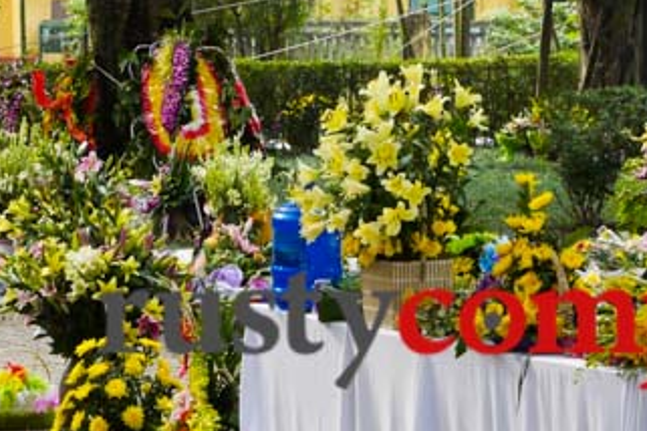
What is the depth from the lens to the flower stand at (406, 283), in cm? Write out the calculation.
Edge pixels: (360, 285), (454, 278)
Actual span parallel to the image plane ≈ 31.7 cm
Apparent span = sqrt((454 - 360)^2 + (285 - 278)^2) = 94 px
Focal length ≈ 2230 px
Depth = focal length * actual span / apparent span = 2230 * 31.7 / 94 = 752.0 cm
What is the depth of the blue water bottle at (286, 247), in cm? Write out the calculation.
Edge pixels: (283, 202), (283, 295)
Actual span parallel to the image plane ≈ 34.9 cm
Apparent span = 295 - 202 = 93 px
Depth = focal length * actual span / apparent span = 2230 * 34.9 / 93 = 836.8 cm
